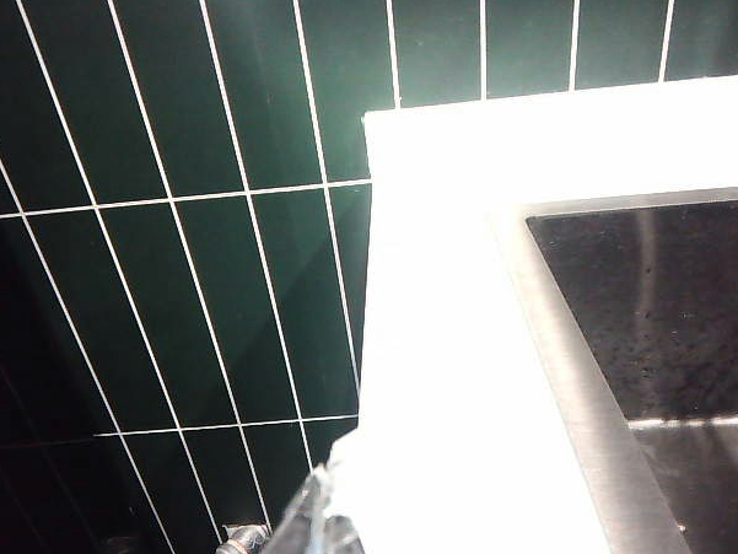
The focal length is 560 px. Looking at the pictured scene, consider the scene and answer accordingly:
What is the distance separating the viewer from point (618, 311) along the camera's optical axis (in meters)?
0.433

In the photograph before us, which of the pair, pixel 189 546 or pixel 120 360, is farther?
pixel 189 546

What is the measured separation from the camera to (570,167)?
492 millimetres

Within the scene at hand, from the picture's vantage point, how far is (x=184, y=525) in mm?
807

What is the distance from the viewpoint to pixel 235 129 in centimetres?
52.5

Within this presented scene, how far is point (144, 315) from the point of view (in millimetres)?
633

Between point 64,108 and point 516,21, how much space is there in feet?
1.351

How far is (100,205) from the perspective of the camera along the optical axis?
0.568 metres

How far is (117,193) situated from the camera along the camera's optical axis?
56.2cm

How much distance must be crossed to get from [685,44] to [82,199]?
0.576 meters

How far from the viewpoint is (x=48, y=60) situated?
0.500 meters

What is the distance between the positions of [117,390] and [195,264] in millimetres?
216

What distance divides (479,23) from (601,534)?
41.6 cm

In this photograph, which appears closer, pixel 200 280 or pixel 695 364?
pixel 695 364

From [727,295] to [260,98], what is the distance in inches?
16.49

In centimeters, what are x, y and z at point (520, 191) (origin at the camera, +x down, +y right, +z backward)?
(-7.0, 12.3, -45.3)

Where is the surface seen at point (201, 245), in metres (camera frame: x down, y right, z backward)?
(-0.033, -0.174, -0.585)

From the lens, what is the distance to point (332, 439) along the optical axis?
2.336 feet

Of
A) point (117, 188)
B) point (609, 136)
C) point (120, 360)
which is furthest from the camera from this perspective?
point (120, 360)

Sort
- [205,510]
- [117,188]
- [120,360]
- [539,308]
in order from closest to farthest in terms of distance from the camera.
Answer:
[539,308]
[117,188]
[120,360]
[205,510]

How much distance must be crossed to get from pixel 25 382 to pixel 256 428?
281 millimetres

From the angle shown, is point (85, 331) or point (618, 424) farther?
point (85, 331)

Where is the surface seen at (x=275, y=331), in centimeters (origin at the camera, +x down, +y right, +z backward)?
(6.2, -10.6, -63.6)
